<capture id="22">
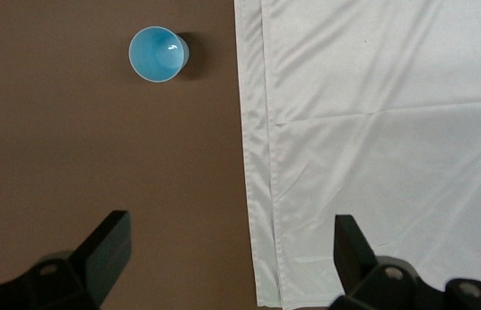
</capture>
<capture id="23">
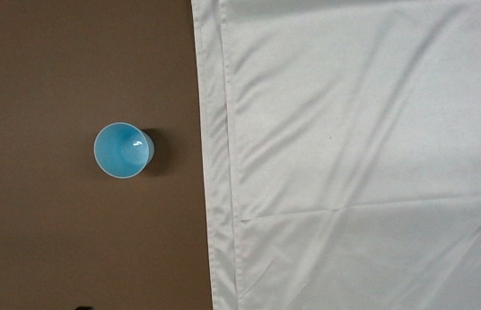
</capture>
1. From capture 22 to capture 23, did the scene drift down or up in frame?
down
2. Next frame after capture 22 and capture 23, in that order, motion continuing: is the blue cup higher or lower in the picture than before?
lower
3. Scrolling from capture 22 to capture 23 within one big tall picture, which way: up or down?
up
